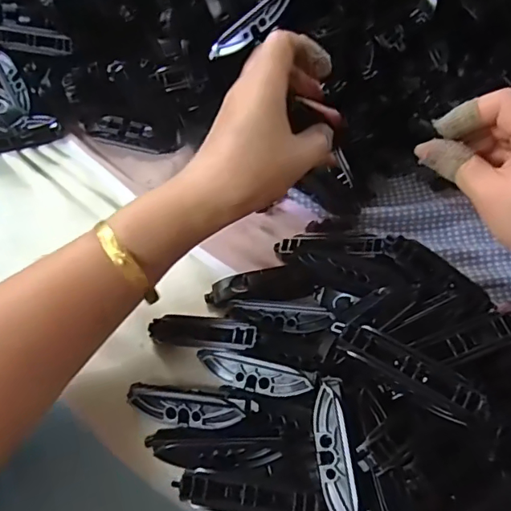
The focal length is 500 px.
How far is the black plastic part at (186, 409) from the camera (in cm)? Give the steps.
Edge pixels: (126, 398), (245, 416)
Physical span ≈ 6.8 cm
Apparent span = √((245 - 126)² + (416 - 398)²) = 120 px
Distance from the camera = focal length × physical span / apparent span = 500 × 6.8 / 120 = 28.3 cm
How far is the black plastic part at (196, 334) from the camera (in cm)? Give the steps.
Edge pixels: (148, 328), (256, 336)
Physical span ≈ 6.7 cm
Apparent span = √((256 - 148)² + (336 - 328)²) = 108 px
Distance from the camera = focal length × physical span / apparent span = 500 × 6.7 / 108 = 31.0 cm
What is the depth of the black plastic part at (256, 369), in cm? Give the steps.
Edge pixels: (198, 357), (314, 388)
Physical span ≈ 7.1 cm
Apparent span = √((314 - 198)² + (388 - 357)²) = 120 px
Distance from the camera = focal length × physical span / apparent span = 500 × 7.1 / 120 = 29.6 cm
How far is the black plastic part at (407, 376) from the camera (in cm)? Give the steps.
Edge pixels: (346, 329), (488, 419)
Physical span ≈ 8.4 cm
Apparent span = √((488 - 346)² + (419 - 329)²) = 168 px
Distance from the camera = focal length × physical span / apparent span = 500 × 8.4 / 168 = 25.0 cm
